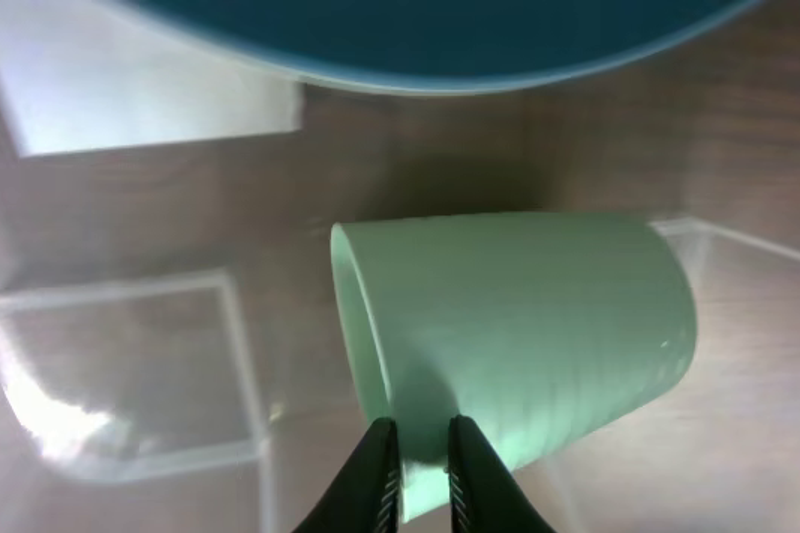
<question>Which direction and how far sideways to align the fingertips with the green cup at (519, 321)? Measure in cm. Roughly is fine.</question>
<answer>Right: 2 centimetres</answer>
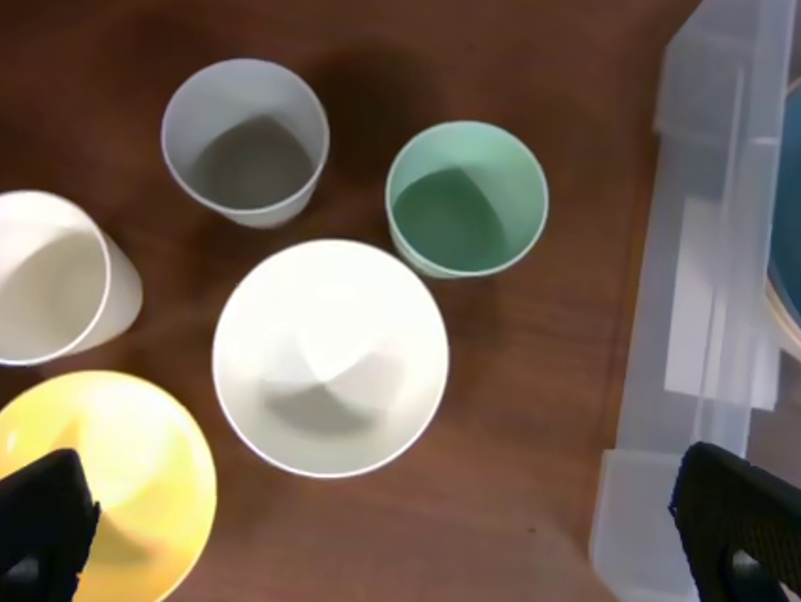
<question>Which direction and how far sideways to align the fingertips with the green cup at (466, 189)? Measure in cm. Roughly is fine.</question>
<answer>Right: 5 centimetres</answer>
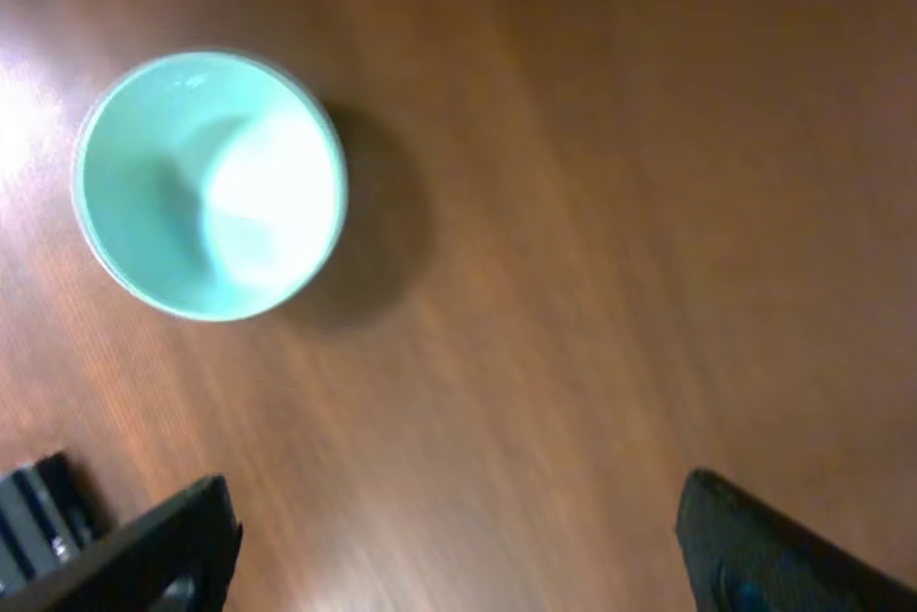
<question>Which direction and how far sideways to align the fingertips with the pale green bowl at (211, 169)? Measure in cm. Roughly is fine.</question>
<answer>Left: 13 centimetres</answer>
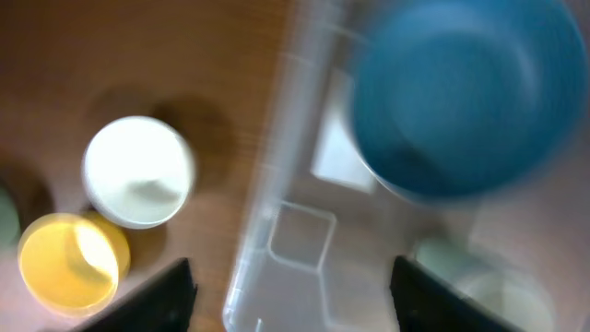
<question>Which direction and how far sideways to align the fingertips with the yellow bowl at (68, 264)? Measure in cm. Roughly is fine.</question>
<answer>Left: 30 centimetres</answer>
